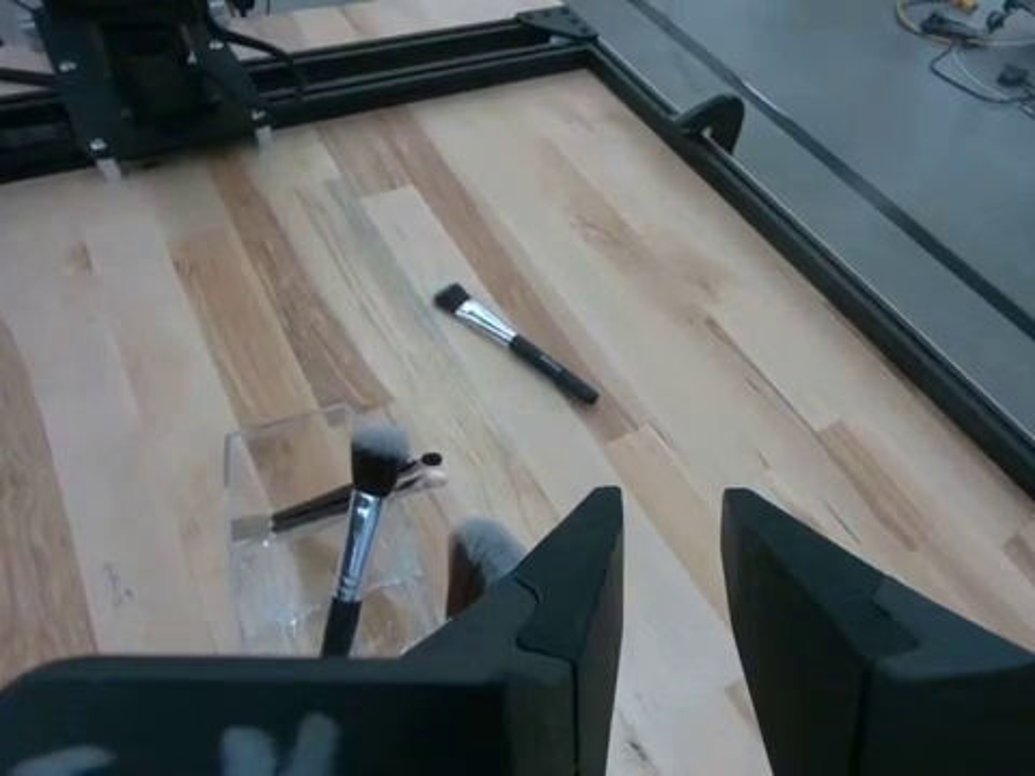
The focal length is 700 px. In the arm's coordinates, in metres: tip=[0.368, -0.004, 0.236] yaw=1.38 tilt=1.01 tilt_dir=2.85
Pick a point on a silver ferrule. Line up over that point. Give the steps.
Silver ferrule: at (367, 505)
Going straight down, the gripper lands at: (542, 769)
Error right in the image ≈ -0.077 m
Error up in the image ≈ 0.071 m
Image right, in the arm's axes = (cos(yaw), sin(yaw)) = (cos(1.38), sin(1.38)) = (0.190, 0.982)
Image up, in the arm's axes = (-sin(yaw), cos(yaw)) = (-0.982, 0.190)
Move = error right * image right + error up * image up = -0.077 * (0.190, 0.982) + 0.071 * (-0.982, 0.190) = (-0.084, -0.062) m
Target = tip + move = (0.368, -0.004) + (-0.084, -0.062) = (0.284, -0.066) m
Distance to move = sqrt((-0.084)^2 + (-0.062)^2) = 0.104 m
Lined up before moving (within 0.02 m)? 0.104 >= 0.02, so no
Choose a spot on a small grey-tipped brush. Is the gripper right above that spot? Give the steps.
Small grey-tipped brush: at (486, 550)
Going straight down, the gripper lands at: (542, 769)
Error right in the image ≈ -0.031 m
Error up in the image ≈ 0.045 m
Image right, in the arm's axes = (cos(yaw), sin(yaw)) = (cos(1.38), sin(1.38)) = (0.190, 0.982)
Image up, in the arm's axes = (-sin(yaw), cos(yaw)) = (-0.982, 0.190)
Move = error right * image right + error up * image up = -0.031 * (0.190, 0.982) + 0.045 * (-0.982, 0.190) = (-0.050, -0.022) m
Target = tip + move = (0.368, -0.004) + (-0.050, -0.022) = (0.318, -0.026) m
Distance to move = sqrt((-0.050)^2 + (-0.022)^2) = 0.055 m
Lined up (within 0.02 m)? 0.055 >= 0.02, so no
